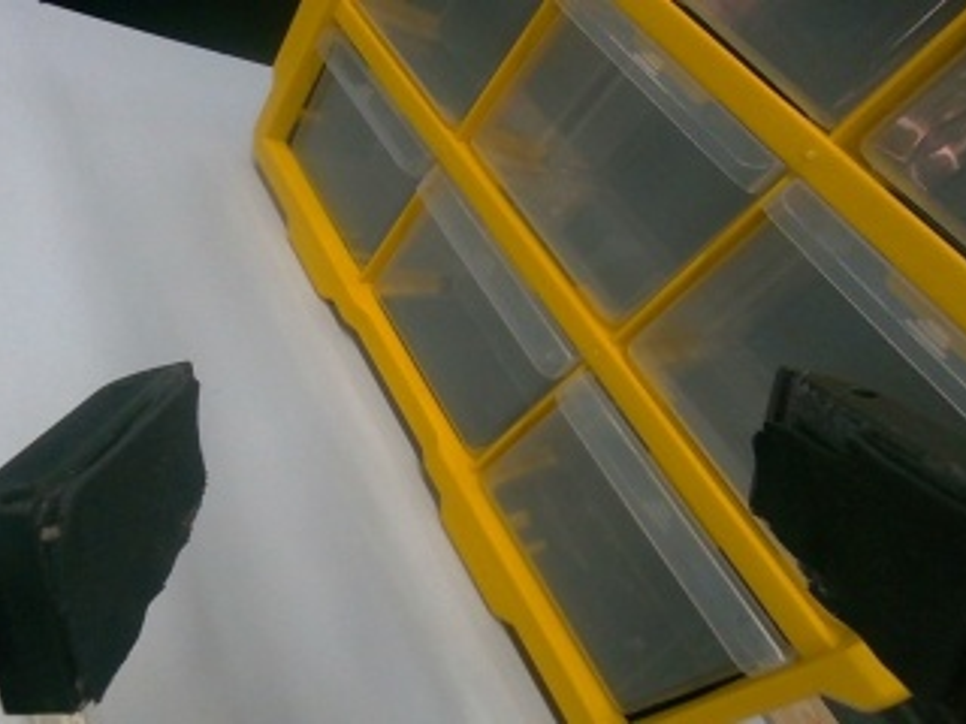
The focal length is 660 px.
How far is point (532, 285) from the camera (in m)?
0.271
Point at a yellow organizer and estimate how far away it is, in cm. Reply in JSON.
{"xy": [596, 236], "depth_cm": 25.6}
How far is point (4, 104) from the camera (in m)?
0.333
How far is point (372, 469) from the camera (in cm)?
30.8
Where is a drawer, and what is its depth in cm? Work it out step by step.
Pixel: (629, 167)
Edges: (532, 225), (683, 73)
Apparent size = √((683 − 532)² + (225 − 73)²) = 214 px
Physical size ≈ 7.9 cm
Distance = focal length × physical size ÷ apparent size = 660 × 7.9 ÷ 214 = 24.4 cm
